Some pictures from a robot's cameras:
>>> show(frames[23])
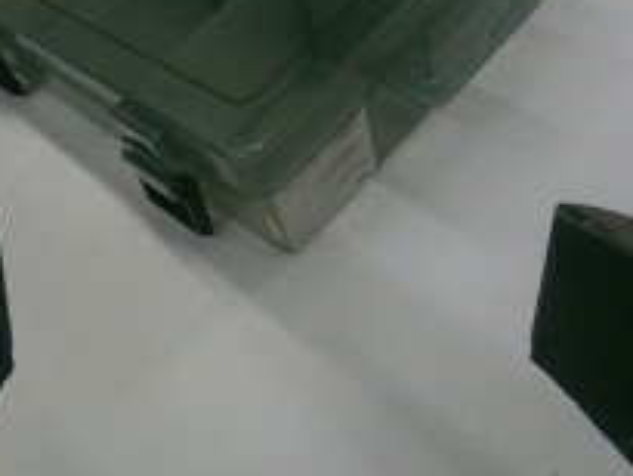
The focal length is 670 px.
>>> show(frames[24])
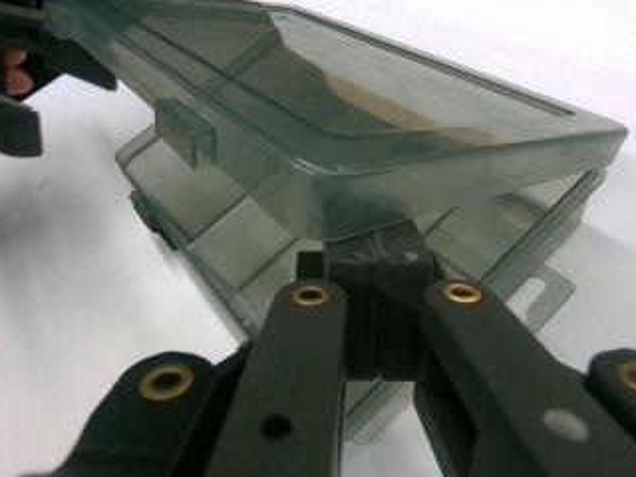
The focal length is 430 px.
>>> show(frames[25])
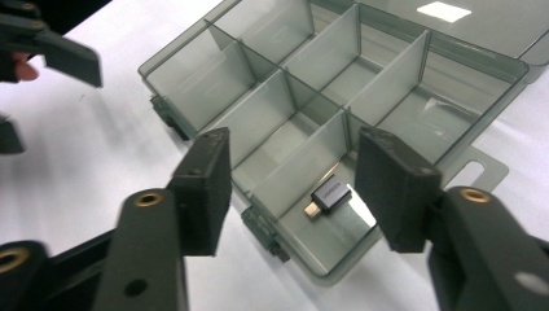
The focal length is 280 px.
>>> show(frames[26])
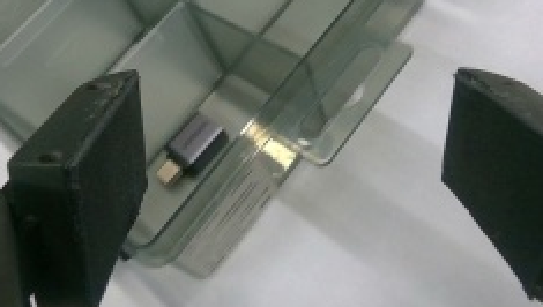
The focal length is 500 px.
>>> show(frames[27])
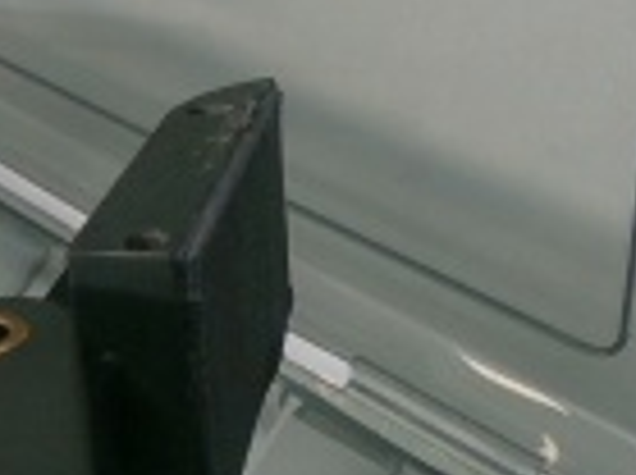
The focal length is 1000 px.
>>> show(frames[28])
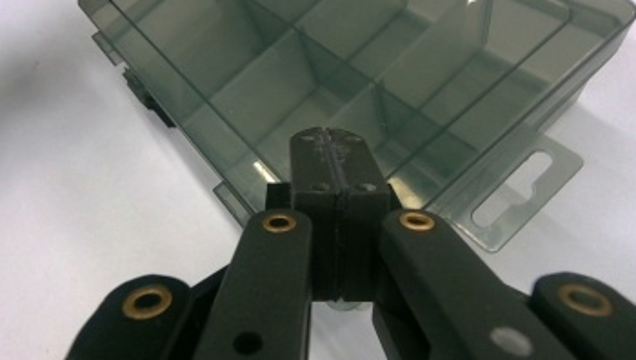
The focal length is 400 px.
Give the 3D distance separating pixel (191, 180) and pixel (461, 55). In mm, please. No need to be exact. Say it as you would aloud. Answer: One hundred forty-two millimetres
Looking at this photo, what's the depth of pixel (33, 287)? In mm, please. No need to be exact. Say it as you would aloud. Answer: Two hundred one millimetres
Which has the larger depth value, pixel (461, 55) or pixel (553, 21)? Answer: Pixel (461, 55)
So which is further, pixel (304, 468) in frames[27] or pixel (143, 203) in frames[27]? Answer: Pixel (304, 468) in frames[27]
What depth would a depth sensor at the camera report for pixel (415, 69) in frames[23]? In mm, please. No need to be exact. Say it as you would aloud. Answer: One hundred seventy-three millimetres
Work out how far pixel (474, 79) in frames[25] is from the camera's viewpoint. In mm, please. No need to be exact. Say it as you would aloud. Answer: One hundred sixty-nine millimetres
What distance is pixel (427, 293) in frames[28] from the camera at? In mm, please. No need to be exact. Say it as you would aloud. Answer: Fifty-seven millimetres
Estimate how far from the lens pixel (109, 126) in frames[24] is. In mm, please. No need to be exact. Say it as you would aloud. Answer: Three hundred forty-two millimetres
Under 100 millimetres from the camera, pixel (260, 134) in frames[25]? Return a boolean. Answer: False
